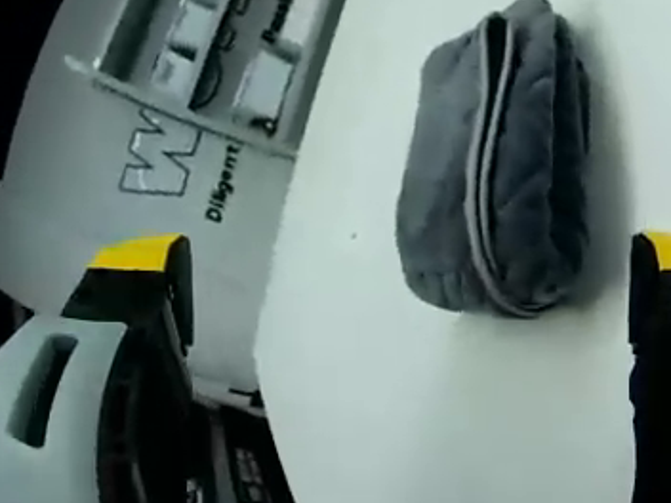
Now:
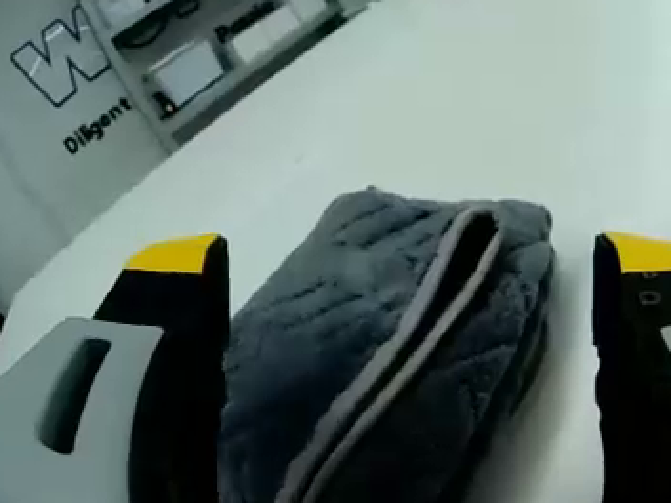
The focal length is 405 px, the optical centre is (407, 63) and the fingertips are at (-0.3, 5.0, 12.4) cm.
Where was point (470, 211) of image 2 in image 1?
[486, 20]
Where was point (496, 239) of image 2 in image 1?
[509, 27]
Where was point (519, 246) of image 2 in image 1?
[527, 24]
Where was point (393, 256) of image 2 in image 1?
[462, 70]
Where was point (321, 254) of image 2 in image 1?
[429, 100]
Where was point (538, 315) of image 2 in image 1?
[568, 58]
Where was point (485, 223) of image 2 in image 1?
[498, 22]
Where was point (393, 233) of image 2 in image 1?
[459, 60]
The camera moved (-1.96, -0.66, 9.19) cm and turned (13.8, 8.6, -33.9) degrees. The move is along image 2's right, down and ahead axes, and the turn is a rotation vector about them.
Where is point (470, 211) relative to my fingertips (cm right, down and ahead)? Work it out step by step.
Same point in image 1: (486, 20)
Lens distortion: too large to triangulate
Depth ≈ 13.6 cm
Right of the camera ≈ 2.2 cm
Down from the camera ≈ 5.3 cm
Offset = (right, down, depth) - fingertips = (2.2, 5.3, 13.6) - (-0.3, 5.0, 12.4) = (2.5, 0.3, 1.2) cm
Would closing now pinch that exact spot? maybe
